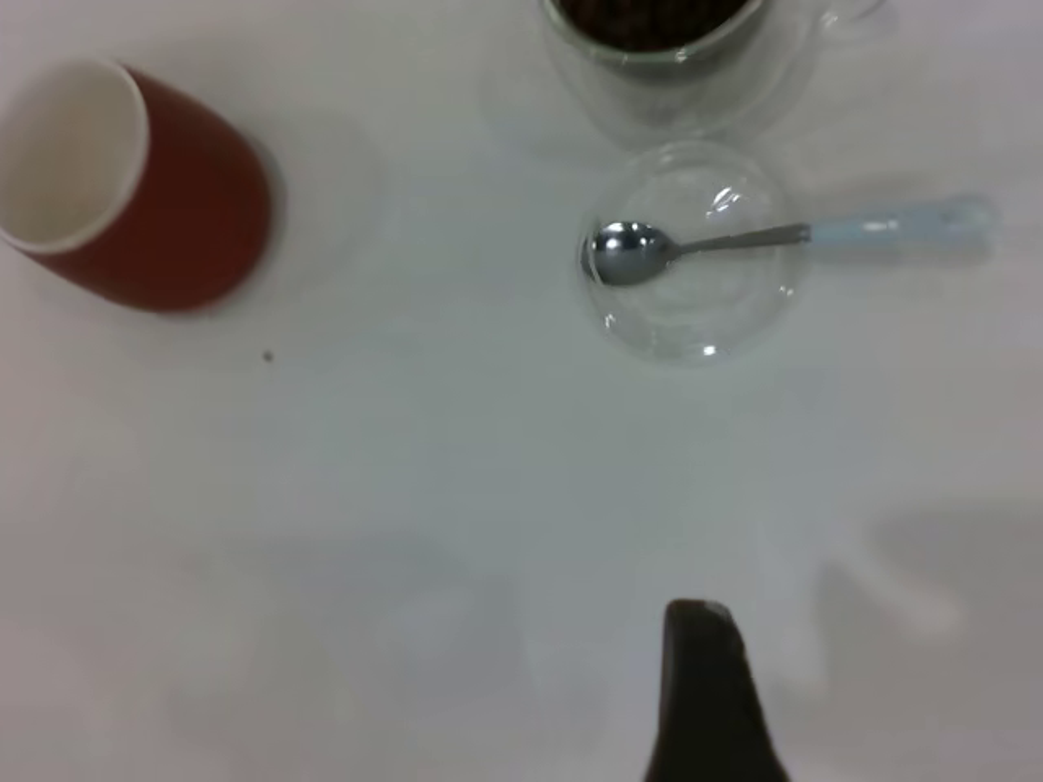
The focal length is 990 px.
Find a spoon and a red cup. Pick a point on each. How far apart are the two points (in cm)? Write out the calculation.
Spoon: pixel (628, 253), depth: about 40.0 cm
Red cup: pixel (136, 194), depth: about 36.6 cm
Gap across the image: about 18.5 cm
Depth gap = 40.0 - 36.6 = 3.4 cm
Distance = sqrt(gap across the image^2 + depth gap^2) = sqrt(18.5^2 + 3.4^2) = 18.8 cm
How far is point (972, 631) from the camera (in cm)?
34.5
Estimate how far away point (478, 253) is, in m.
0.420
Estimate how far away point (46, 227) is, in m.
0.381
